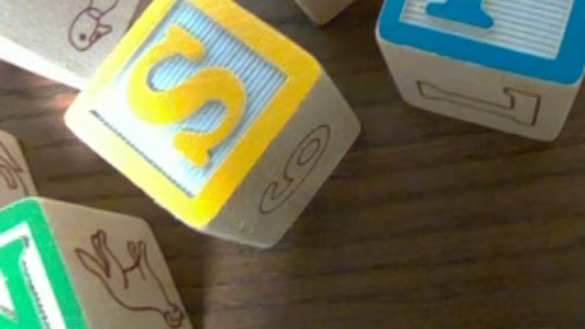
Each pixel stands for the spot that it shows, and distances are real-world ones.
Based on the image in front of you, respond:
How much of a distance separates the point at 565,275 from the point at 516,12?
47 millimetres

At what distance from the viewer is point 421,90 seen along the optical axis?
10.2 cm

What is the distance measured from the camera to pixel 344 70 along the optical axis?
0.12 metres

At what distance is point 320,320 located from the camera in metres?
0.11

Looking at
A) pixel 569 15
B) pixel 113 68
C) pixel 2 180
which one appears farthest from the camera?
pixel 2 180

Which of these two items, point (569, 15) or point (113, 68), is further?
point (113, 68)

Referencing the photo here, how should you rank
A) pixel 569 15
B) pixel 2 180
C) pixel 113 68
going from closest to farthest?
pixel 569 15 → pixel 113 68 → pixel 2 180

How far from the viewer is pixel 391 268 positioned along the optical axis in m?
0.11

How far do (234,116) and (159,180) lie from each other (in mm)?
14

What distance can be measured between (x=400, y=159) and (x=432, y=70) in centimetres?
2.6

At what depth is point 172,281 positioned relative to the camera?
4.73 inches

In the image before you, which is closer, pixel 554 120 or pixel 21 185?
pixel 554 120

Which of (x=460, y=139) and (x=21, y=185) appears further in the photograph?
(x=21, y=185)

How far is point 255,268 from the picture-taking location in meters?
0.12

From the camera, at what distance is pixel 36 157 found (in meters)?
0.14

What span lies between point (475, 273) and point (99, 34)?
3.42 inches

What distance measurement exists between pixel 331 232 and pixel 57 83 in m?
0.07

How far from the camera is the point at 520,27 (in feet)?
0.26

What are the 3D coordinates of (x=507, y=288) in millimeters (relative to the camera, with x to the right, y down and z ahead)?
(38, 22, 101)

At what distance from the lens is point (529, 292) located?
10.0 centimetres

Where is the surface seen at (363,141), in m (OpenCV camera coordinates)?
(0.014, -0.004, 0.115)

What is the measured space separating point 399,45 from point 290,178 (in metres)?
0.03

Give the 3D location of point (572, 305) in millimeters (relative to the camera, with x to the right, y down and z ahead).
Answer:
(48, 24, 97)
